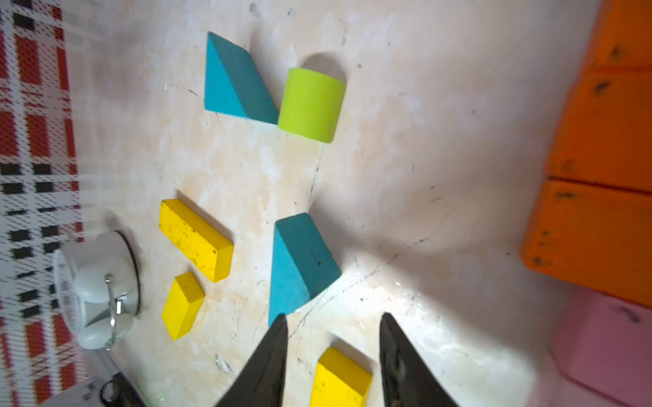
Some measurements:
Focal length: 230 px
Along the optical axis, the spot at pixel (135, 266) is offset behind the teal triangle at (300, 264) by 190 millimetres.
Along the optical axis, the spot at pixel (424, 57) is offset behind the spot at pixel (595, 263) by 30 millimetres.
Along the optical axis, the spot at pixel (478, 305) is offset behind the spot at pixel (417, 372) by 31 millimetres.
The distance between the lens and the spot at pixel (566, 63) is 77 millimetres.
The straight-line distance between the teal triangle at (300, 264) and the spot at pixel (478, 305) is 81 millimetres.
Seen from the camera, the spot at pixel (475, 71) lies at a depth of 90 millimetres.
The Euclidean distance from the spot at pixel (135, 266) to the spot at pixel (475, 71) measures 401 millimetres.
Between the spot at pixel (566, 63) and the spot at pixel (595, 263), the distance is 61 millimetres.
